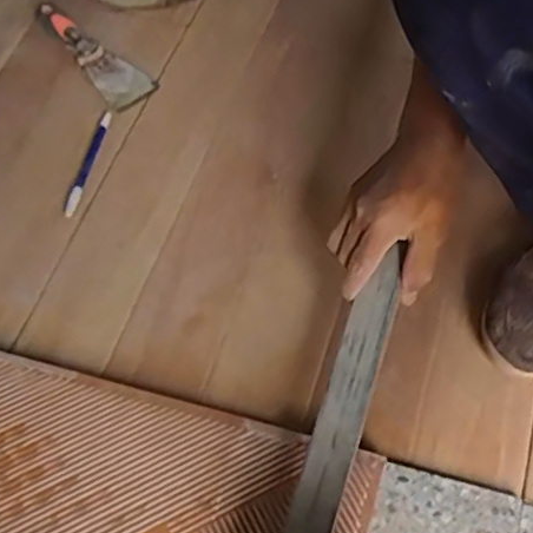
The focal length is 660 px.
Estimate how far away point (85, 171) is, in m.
0.730
